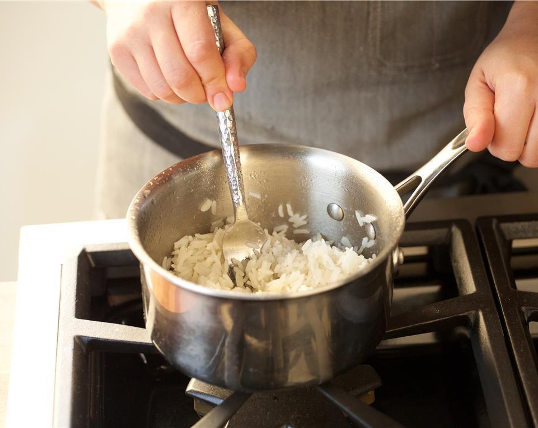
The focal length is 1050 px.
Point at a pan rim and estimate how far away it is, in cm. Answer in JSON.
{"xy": [255, 296], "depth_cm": 54.8}
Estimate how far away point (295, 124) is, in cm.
90.9
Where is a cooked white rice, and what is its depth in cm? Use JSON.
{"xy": [266, 264], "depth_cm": 67.0}
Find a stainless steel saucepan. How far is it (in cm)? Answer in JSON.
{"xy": [267, 318], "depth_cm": 55.9}
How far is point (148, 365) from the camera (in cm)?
68.0
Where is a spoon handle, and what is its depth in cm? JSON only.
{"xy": [228, 131], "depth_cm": 65.9}
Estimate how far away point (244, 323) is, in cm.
56.1
